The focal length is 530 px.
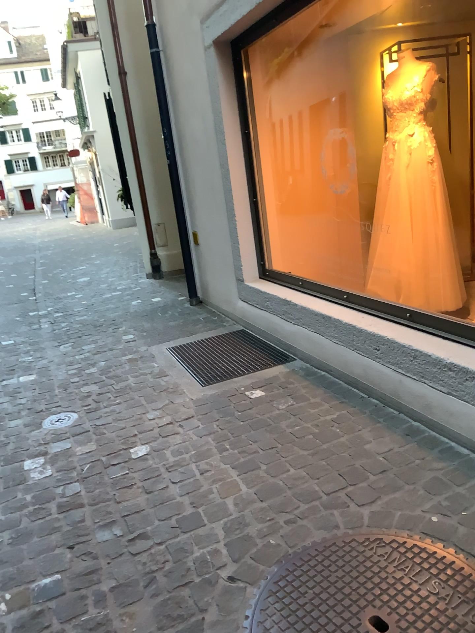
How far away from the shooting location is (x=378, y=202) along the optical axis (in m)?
3.61

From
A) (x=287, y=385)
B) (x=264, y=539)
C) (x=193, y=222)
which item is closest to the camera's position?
(x=264, y=539)

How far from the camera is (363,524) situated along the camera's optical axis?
1766mm

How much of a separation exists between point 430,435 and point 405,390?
25 cm

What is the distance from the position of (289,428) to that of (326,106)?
8.18 ft

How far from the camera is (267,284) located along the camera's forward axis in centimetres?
364

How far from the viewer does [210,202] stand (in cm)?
432

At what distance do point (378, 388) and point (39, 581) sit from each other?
5.52 ft

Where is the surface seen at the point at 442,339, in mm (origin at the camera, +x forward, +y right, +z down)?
(2250, 883, 125)

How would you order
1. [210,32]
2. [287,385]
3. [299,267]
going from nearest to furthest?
1. [287,385]
2. [210,32]
3. [299,267]

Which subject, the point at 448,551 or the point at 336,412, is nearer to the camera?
the point at 448,551

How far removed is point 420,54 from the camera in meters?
3.33

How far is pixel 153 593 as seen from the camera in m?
1.61

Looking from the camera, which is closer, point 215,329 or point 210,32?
point 210,32

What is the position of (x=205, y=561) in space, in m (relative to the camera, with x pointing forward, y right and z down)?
(1.72, -0.10, 0.82)

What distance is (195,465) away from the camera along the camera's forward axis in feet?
7.56

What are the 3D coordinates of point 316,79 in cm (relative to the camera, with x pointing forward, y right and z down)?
(380, 58, -167)

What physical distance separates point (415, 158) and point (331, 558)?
2661 mm

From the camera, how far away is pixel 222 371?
338 cm

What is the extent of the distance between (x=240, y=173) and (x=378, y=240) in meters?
1.11

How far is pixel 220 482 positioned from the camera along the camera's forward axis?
2.14 m

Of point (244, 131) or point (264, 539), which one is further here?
point (244, 131)

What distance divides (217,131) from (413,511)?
3.01m
